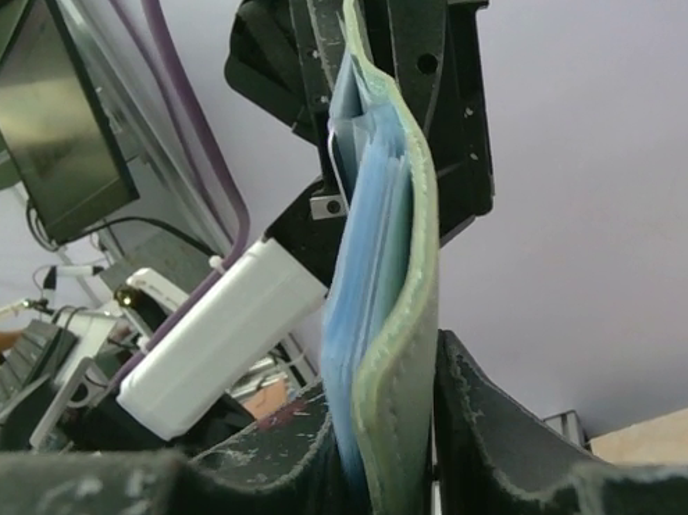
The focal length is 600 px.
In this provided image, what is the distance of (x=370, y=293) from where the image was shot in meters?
0.086

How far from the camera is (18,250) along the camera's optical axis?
3399 millimetres

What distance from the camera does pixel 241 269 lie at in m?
0.385

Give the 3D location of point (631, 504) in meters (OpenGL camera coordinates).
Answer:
(0.015, -0.013, -0.031)

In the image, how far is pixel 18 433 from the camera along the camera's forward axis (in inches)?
20.89

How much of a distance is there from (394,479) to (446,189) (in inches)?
6.60

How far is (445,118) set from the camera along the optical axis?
233 millimetres

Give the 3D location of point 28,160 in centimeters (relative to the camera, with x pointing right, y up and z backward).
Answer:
(-37.1, 11.6, -76.3)

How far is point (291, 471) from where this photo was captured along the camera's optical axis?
0.225 ft

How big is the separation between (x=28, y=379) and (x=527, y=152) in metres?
0.559

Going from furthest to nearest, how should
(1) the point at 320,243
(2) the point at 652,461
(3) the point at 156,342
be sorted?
(2) the point at 652,461
(3) the point at 156,342
(1) the point at 320,243

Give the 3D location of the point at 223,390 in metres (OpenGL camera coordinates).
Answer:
(-0.082, -0.092, -0.429)

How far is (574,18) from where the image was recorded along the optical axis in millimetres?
575

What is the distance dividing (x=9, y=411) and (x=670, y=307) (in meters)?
0.674

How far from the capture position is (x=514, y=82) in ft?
2.008

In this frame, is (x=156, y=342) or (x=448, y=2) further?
(x=156, y=342)

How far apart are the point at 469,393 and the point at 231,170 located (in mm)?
654

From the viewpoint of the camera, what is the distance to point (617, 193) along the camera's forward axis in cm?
62.5

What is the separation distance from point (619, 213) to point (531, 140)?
128 mm

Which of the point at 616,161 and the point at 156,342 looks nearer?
the point at 156,342

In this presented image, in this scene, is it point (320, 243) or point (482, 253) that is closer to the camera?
point (320, 243)

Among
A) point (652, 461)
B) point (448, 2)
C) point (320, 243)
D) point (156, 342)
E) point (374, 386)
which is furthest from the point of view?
point (652, 461)

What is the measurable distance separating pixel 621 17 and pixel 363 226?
59.1 centimetres
